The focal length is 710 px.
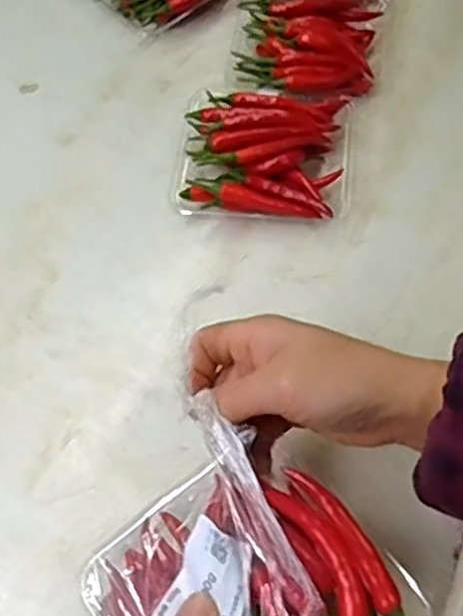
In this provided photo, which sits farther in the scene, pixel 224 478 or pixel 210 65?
pixel 210 65

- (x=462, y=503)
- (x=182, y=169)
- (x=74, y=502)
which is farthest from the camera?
(x=182, y=169)

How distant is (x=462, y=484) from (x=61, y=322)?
0.278 meters

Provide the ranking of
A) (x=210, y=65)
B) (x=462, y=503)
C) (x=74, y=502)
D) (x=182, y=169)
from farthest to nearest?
(x=210, y=65), (x=182, y=169), (x=74, y=502), (x=462, y=503)

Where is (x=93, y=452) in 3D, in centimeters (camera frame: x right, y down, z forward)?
(-8.5, 8.8, 43.0)

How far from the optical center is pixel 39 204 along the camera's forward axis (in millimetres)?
536

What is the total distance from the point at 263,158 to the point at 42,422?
239 millimetres

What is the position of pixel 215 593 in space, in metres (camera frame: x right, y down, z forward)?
(-0.007, 0.129, 0.317)

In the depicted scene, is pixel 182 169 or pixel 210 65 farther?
pixel 210 65

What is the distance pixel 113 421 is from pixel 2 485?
2.97 inches

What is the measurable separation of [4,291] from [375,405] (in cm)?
28.5

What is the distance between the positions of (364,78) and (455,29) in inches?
4.52

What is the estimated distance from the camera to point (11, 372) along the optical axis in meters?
0.457

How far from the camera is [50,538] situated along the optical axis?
15.83 inches

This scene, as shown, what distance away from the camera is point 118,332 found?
0.472 m

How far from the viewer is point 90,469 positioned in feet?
1.392

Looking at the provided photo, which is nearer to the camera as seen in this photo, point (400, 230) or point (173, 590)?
point (173, 590)

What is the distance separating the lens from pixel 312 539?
32.9 centimetres

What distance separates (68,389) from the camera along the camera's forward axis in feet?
1.480

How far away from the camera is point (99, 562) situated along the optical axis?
0.349 meters

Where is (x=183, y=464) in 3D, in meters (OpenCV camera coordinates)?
(-0.028, 0.093, 0.419)

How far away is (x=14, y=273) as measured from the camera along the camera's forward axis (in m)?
0.500

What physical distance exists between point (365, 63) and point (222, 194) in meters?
0.184
